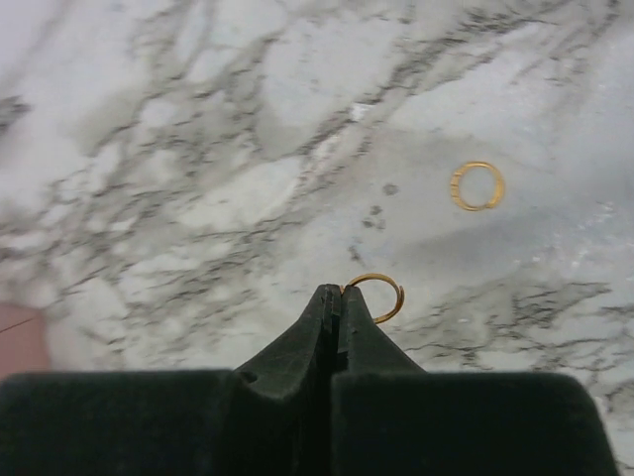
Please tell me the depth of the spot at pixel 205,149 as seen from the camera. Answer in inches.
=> ~8.7 in
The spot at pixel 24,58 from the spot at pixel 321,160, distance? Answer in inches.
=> ~7.0 in
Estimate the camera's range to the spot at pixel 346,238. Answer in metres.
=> ~0.205 m
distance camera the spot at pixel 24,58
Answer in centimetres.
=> ~24.7 cm
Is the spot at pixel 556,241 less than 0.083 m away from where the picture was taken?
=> no
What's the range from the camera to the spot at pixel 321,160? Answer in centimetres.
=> ~20.1 cm
